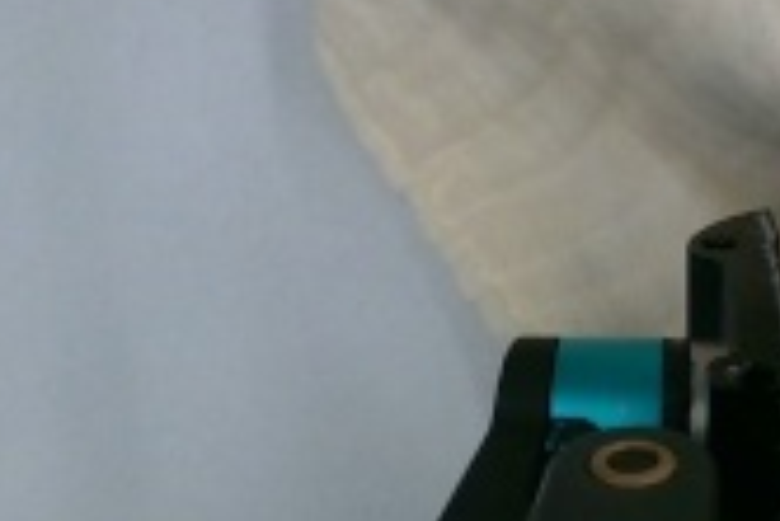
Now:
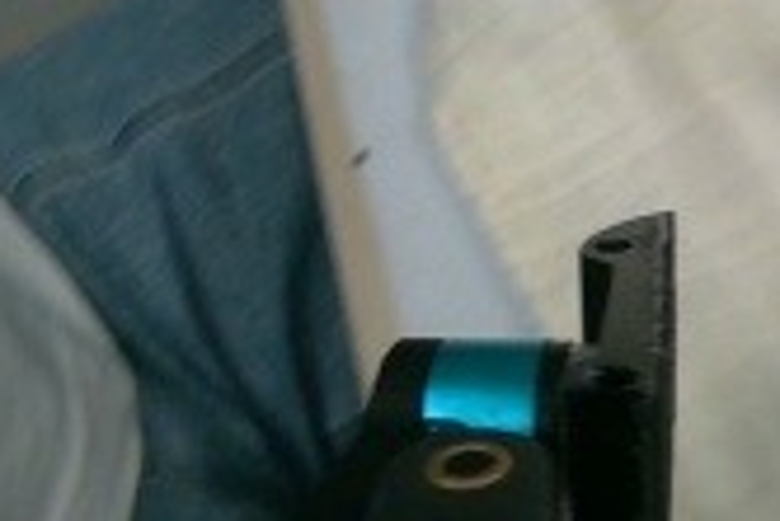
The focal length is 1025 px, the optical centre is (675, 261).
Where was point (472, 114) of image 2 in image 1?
out of view
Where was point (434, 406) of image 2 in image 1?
on the gripper
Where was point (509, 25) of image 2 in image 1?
out of view
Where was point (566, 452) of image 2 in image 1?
on the gripper
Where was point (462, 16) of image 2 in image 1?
out of view
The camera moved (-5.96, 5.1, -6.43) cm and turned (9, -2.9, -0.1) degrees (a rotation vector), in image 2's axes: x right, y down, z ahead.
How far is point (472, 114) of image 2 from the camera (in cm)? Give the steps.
Match in image 1: out of view, so can't triangulate
Depth: about 19.7 cm
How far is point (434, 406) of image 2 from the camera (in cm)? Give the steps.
Match in image 1: it moves with the camera, so can't triangulate
Depth: about 8.0 cm
